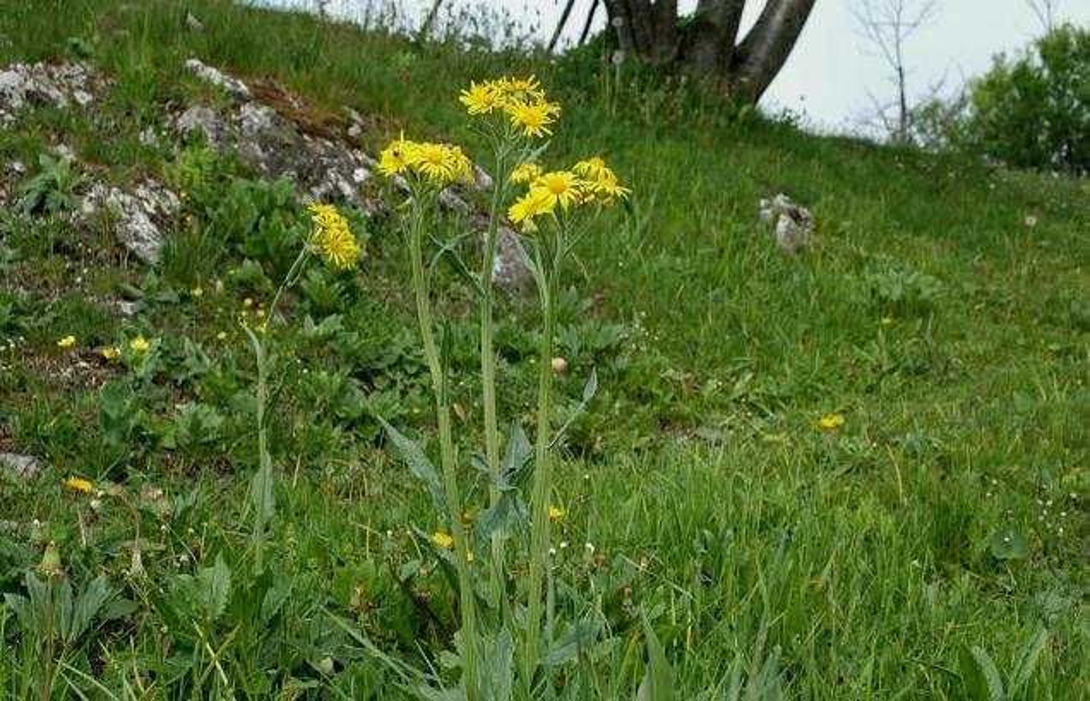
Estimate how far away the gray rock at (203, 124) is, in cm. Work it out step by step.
Edges: (175, 124), (222, 124)
Physical span ≈ 22.8 cm
Apparent span = 222 - 175 = 47 px
Focal length ≈ 1070 px
Depth = focal length * physical span / apparent span = 1070 * 22.8 / 47 = 519.1 cm
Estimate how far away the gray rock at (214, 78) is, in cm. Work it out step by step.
Edges: (184, 62), (252, 95)
Physical span ≈ 38.5 cm
Apparent span = sqrt((252 - 184)^2 + (95 - 62)^2) = 76 px
Depth = focal length * physical span / apparent span = 1070 * 38.5 / 76 = 542.0 cm
